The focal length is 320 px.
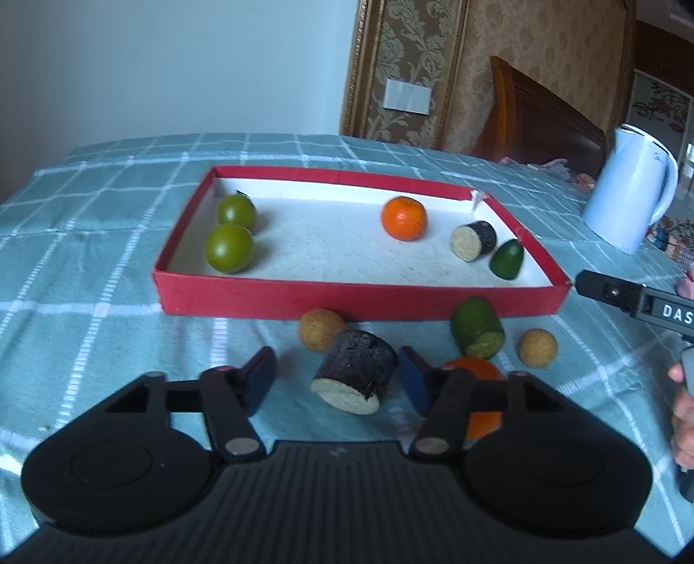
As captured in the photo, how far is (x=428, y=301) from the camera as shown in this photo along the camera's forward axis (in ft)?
0.640

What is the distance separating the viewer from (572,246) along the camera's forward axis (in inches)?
14.76

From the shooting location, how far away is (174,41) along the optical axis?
53.9cm

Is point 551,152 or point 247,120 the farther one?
point 551,152

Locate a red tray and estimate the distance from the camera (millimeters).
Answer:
(356,299), 185 millimeters

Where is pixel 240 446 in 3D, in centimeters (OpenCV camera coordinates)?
(-2.0, 3.7, 6.0)

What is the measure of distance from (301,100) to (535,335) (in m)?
0.819

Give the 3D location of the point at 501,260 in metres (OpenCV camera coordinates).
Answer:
(0.147, -0.013, 0.264)

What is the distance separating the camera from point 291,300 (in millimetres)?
180

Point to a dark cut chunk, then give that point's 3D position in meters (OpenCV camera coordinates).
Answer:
(356, 376), at (0.008, 0.045, 0.137)

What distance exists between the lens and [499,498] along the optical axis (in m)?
0.041

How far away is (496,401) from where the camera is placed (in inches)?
3.32

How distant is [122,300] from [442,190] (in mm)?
339

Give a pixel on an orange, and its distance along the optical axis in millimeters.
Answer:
(486, 424), 124 millimeters

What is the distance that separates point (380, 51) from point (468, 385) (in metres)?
0.883

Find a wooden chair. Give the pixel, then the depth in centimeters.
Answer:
[542, 122], 113.5 centimeters

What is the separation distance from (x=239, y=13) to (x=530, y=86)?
1179 millimetres

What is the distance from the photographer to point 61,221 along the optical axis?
0.242m

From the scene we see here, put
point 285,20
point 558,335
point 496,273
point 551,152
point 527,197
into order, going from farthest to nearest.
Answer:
point 551,152, point 285,20, point 527,197, point 496,273, point 558,335

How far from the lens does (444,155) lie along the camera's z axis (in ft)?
2.117

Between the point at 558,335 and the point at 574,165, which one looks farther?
the point at 574,165
